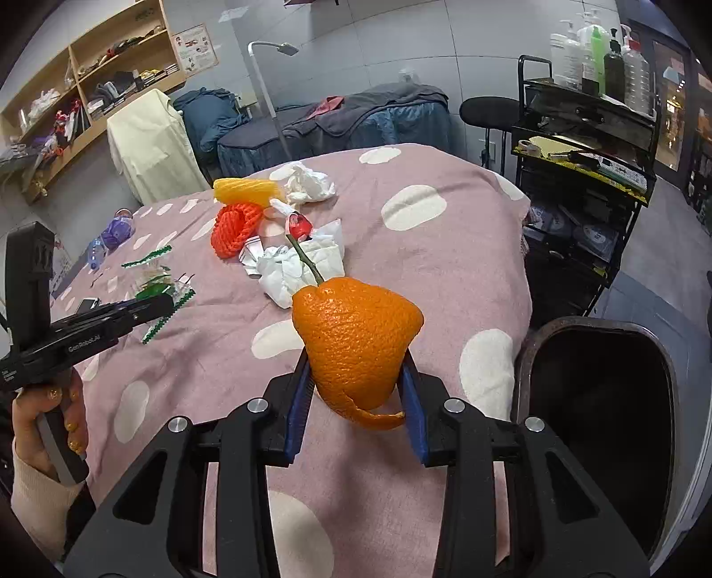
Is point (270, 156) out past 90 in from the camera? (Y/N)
N
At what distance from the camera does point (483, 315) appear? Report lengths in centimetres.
17.9
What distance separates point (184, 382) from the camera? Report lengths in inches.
7.7
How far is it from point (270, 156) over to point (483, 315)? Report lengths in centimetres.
124.3
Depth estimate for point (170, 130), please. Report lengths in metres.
1.091
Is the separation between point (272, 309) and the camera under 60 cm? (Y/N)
Y
